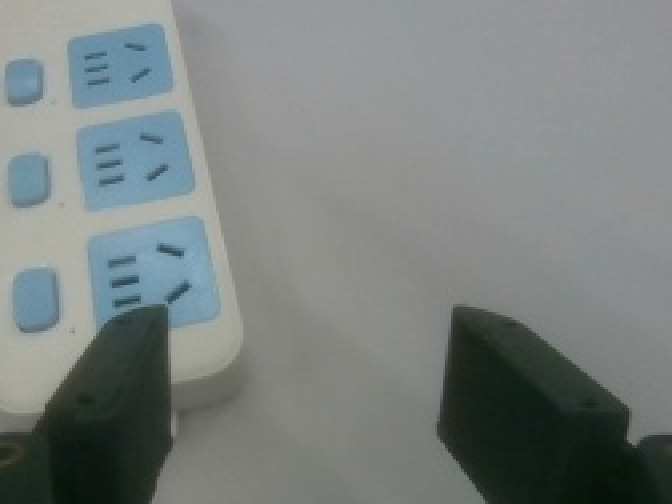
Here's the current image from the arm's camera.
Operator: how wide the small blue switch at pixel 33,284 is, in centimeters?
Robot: roughly 1.2 cm
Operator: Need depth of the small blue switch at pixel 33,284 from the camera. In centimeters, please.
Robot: Roughly 16.3 cm from the viewpoint.
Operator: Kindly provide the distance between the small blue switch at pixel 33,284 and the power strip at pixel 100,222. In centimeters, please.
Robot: Just about 2.6 cm.
